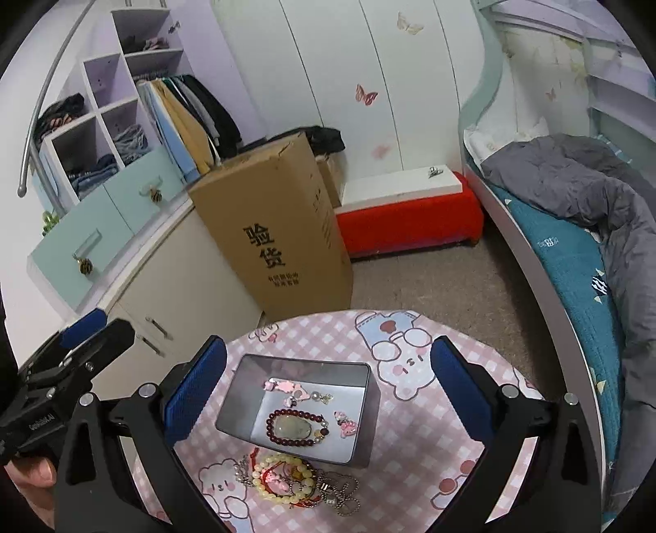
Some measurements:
How far is the silver metal tin at (246, 381) from where the picture was taken, in inches? Leave out the unit.
Answer: 10.0
Do you think the red bench at (406, 213) or the tall cardboard box at (271, 230) is closer to the camera?
Answer: tall cardboard box
Camera-to-pink checked cloth at (410, 431) range, in inches? Leave out the unit.
Answer: 8.0
Let me know whether the pale jade pendant at (293, 427) is farther from the camera than 5.2 inches. Write 1 for yes and 0 for no.
Answer: 1
Is the spot at pixel (392, 200) at a shallower depth than the spot at pixel (252, 182)? Write 1 for yes and 0 for no.
Answer: 0
